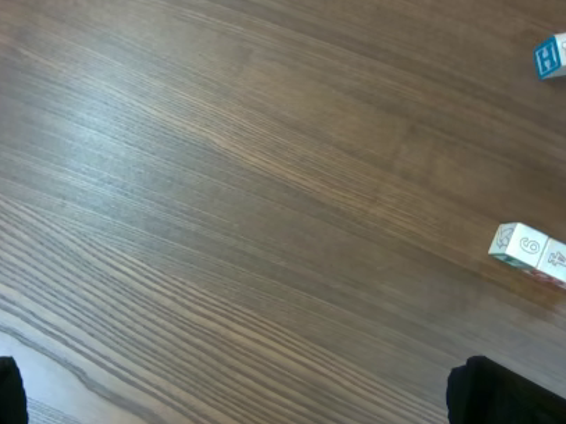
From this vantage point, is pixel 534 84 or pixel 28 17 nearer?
pixel 28 17

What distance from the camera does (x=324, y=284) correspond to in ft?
1.356

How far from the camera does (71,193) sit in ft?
1.308

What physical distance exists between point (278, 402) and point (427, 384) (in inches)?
5.30

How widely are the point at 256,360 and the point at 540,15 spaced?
42.8 centimetres

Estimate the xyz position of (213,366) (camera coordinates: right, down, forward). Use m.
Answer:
(-0.062, 0.138, 0.395)

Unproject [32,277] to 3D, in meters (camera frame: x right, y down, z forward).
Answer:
(-0.226, 0.059, 0.387)

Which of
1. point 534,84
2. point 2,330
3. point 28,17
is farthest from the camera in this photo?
point 534,84

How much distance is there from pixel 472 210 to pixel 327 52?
202 mm

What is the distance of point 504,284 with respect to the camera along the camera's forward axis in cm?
43.0

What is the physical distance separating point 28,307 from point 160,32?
0.283 metres

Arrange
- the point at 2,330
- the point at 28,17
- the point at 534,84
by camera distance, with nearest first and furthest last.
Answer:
the point at 2,330 → the point at 28,17 → the point at 534,84

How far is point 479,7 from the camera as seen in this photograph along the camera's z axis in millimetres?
458

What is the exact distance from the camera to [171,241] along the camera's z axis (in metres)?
0.403

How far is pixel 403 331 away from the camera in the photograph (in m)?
0.416

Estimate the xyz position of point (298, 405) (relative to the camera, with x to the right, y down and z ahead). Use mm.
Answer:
(13, 172, 399)

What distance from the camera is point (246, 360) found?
39.9cm

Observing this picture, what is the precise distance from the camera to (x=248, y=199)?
1.361 feet

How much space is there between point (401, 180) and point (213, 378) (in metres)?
0.250

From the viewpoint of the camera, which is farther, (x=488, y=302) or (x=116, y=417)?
(x=488, y=302)

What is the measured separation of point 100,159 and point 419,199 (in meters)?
0.297

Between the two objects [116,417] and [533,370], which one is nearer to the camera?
[116,417]

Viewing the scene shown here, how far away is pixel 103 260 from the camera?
0.395 metres
